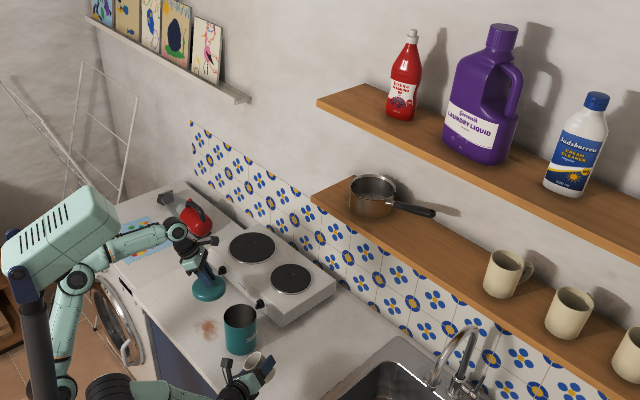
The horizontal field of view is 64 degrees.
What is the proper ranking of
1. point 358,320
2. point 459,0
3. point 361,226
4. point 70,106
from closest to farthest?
point 459,0, point 361,226, point 358,320, point 70,106

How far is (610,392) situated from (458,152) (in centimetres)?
59.6

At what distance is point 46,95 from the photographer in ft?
9.121

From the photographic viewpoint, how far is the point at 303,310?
5.976ft

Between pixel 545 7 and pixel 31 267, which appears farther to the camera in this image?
pixel 545 7

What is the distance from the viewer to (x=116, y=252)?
4.755ft

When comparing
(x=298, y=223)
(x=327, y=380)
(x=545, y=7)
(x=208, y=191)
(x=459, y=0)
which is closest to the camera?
(x=545, y=7)

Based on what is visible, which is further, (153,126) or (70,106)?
(70,106)

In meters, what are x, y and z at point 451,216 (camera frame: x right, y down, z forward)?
(0.377, 0.047, 1.456)

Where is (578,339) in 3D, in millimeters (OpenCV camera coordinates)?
(590, 318, 1160)

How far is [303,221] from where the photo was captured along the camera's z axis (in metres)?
2.010

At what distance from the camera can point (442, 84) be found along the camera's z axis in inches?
51.86

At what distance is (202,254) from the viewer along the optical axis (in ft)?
5.304

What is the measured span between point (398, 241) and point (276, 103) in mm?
751

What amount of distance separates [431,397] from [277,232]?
0.920 meters

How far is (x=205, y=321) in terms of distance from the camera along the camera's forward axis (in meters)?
1.791

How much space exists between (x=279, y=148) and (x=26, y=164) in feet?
5.787

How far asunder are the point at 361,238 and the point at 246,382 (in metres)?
0.658

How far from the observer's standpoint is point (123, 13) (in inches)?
95.54

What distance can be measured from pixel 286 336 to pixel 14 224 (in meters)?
2.101

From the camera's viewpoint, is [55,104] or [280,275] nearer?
[280,275]

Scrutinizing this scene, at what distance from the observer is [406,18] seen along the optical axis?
132.4 centimetres

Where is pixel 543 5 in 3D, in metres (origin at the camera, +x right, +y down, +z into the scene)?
(0.469, -0.408, 1.067)
